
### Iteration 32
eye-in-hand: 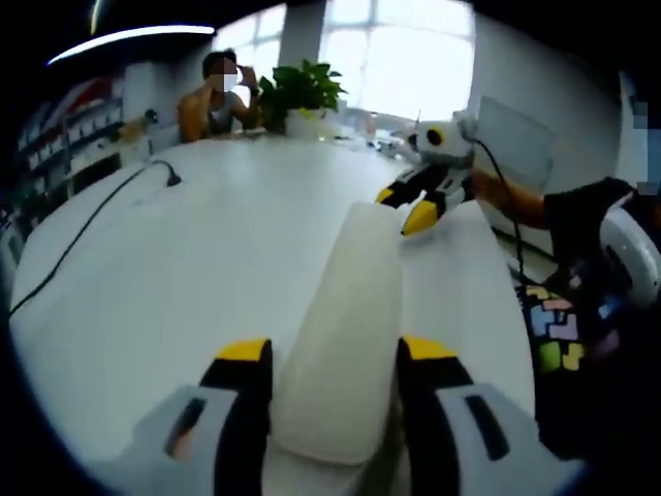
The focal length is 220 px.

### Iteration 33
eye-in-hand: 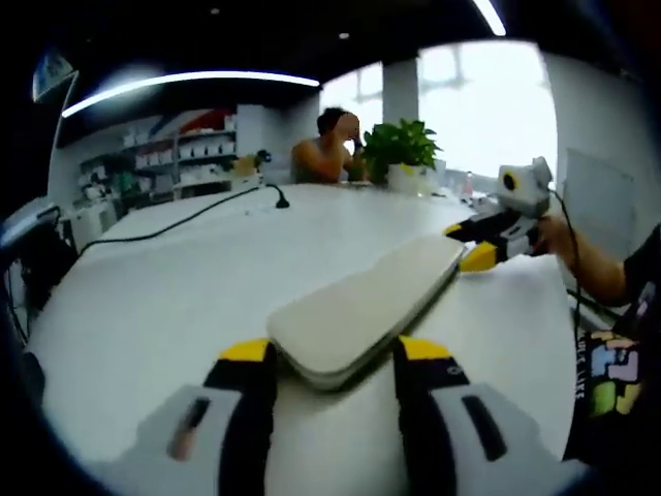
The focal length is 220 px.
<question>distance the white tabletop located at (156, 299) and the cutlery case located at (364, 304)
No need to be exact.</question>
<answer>8 in</answer>
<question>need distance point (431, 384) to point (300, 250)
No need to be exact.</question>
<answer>9 in</answer>
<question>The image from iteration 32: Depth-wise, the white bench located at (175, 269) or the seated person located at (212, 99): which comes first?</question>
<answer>The white bench</answer>
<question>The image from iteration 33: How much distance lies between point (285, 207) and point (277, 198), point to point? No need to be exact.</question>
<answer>7 in</answer>
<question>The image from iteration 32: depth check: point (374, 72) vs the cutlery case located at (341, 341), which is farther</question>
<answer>Point (374, 72)</answer>
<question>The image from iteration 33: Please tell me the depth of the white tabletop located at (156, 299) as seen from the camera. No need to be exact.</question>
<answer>6 in</answer>
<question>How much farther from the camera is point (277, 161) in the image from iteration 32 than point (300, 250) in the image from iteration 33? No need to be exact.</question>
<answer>8 in</answer>
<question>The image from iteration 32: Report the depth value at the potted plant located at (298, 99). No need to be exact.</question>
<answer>29 in</answer>
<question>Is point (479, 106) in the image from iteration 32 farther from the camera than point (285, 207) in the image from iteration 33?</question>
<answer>Yes</answer>
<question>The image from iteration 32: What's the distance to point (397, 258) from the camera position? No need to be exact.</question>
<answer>7 in</answer>
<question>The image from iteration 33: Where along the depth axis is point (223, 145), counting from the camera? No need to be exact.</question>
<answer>153 in</answer>
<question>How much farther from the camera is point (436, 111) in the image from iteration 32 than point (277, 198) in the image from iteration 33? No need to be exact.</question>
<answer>44 in</answer>
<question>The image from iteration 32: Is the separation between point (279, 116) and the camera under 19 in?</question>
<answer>No</answer>
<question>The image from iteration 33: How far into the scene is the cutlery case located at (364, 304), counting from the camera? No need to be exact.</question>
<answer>5 in</answer>
